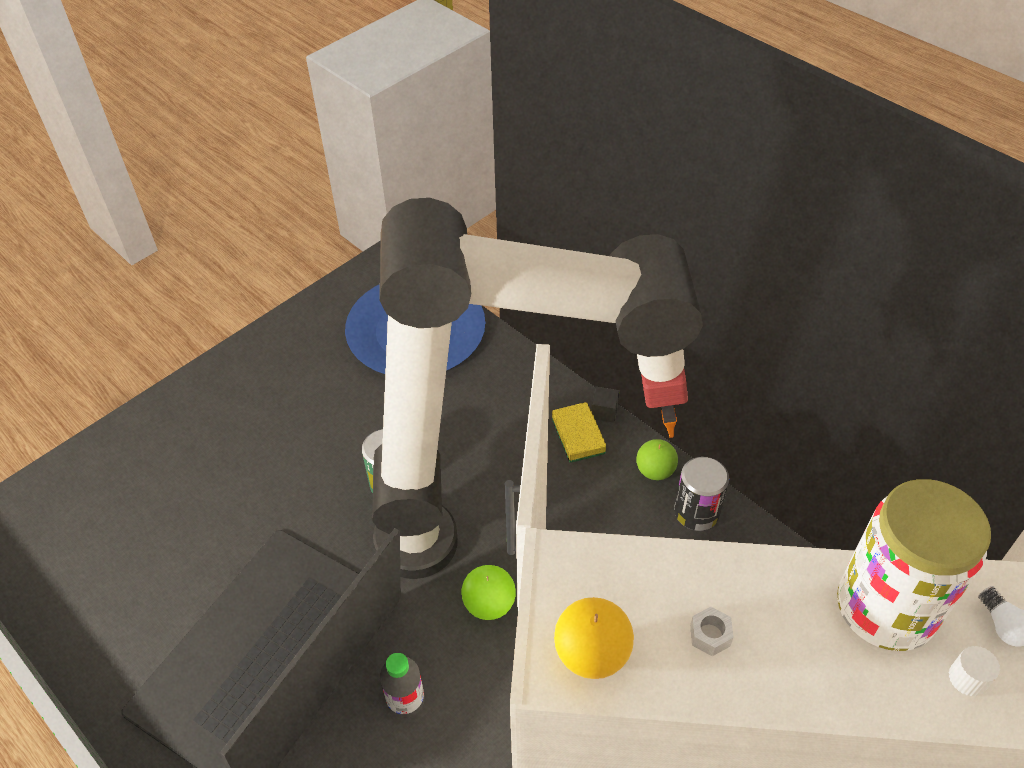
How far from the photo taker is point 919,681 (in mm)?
814

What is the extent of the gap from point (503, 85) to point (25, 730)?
5.443 feet

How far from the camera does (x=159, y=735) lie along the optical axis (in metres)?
1.40

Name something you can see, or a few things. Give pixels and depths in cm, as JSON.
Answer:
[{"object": "jar", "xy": [913, 564], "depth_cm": 73.6}, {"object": "nut", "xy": [716, 621], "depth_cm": 84.0}]

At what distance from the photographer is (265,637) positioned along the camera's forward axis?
1495 millimetres

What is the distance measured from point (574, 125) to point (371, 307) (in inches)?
20.97

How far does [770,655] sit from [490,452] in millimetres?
932

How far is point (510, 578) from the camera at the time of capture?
4.927 feet

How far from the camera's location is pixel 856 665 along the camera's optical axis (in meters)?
0.82

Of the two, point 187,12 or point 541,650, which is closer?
point 541,650

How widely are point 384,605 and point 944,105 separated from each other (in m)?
2.85

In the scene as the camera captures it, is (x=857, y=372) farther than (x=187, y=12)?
No

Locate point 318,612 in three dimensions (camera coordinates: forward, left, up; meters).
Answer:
(1.518, 0.294, -0.348)

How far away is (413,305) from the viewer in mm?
1112

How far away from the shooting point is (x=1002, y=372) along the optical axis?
1544mm

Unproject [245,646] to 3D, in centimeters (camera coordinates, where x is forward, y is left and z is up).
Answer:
(148.6, 39.7, -39.1)

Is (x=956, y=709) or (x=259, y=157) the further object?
(x=259, y=157)

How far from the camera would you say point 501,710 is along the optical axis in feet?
4.69
